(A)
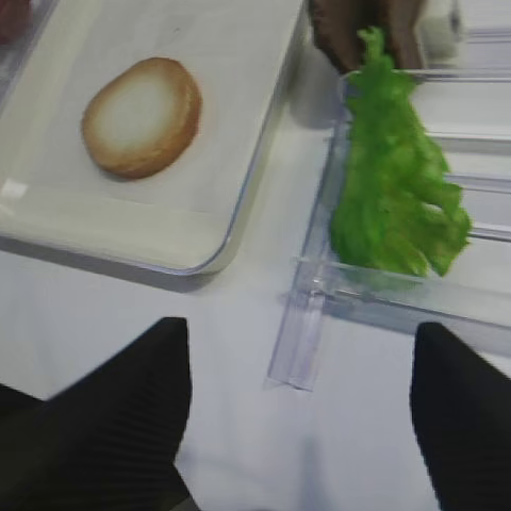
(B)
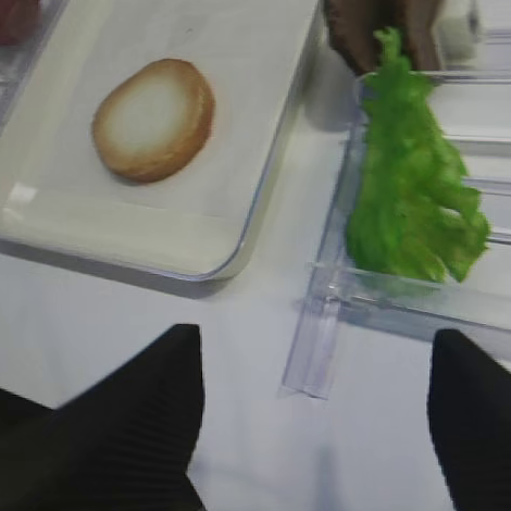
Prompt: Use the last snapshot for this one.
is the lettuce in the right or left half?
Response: Right

